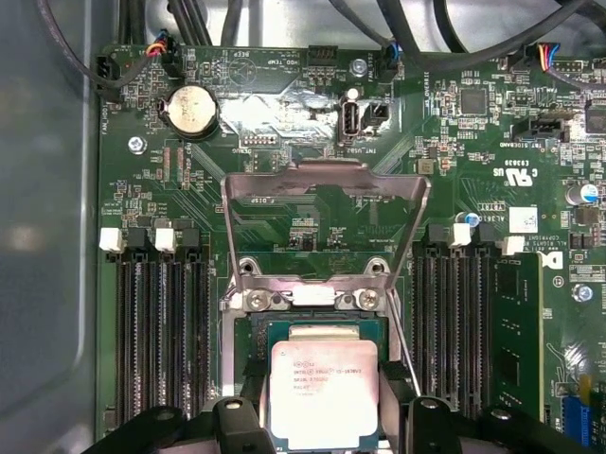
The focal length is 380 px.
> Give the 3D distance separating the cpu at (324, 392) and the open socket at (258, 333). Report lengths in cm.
around 3.5 centimeters
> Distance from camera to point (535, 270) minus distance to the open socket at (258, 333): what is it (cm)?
around -2.2 centimeters
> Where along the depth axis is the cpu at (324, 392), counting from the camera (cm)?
around 14.4 centimeters
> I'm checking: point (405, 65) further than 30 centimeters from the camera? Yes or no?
no
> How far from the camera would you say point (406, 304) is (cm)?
around 16.2 centimeters
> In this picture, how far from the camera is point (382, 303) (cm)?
around 15.8 centimeters
